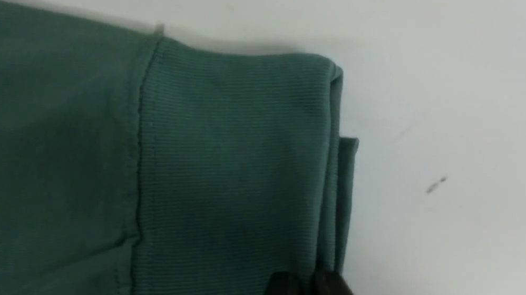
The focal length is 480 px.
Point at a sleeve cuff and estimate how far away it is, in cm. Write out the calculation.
Location: (237, 159)
Edges: (140, 200), (336, 210)
Size in the image = √((336 - 140)² + (210 - 200)²) = 196 px
Real size ≈ 5.1 cm
Depth = focal length × real size / size in the image = 480 × 5.1 / 196 = 12.5 cm
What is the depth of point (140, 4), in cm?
14.4
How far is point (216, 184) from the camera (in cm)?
12.4
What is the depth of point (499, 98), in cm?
12.5
